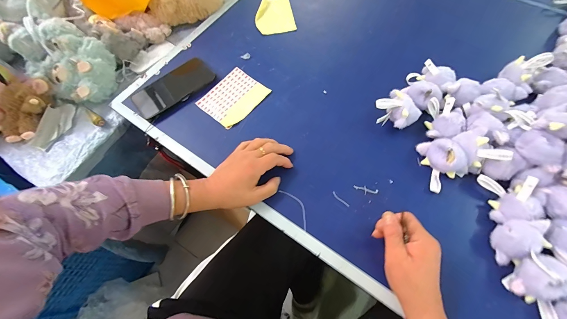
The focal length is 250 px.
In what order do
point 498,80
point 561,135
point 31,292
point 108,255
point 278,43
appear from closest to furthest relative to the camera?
point 31,292 → point 561,135 → point 498,80 → point 278,43 → point 108,255

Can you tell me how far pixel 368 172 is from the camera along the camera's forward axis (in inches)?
16.90

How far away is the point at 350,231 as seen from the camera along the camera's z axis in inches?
15.37

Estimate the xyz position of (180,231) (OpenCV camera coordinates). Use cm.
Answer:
(-37.5, 26.0, 90.8)

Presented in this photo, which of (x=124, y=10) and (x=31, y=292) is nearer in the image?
(x=31, y=292)

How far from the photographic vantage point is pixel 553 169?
356 mm

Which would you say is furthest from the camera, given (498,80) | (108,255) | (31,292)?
(108,255)

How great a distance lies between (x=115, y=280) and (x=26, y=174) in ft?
1.295

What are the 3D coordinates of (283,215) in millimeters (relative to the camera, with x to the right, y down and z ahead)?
(0, 90, 405)

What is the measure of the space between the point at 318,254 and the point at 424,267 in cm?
14.2

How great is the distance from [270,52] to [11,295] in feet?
1.757

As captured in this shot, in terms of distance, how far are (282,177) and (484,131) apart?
32.5cm

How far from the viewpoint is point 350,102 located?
1.593 feet

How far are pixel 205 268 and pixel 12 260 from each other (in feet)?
1.054

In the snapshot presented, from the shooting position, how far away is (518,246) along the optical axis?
33.5 cm

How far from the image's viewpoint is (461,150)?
0.388 metres

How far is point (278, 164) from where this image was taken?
411 mm

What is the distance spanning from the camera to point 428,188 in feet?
1.345

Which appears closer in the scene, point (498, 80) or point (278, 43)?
point (498, 80)

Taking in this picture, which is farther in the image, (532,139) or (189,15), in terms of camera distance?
(189,15)

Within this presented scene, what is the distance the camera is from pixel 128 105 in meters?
0.522

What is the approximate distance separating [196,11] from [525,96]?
0.703 m

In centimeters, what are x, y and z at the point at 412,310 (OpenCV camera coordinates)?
(15.3, 17.9, 29.7)
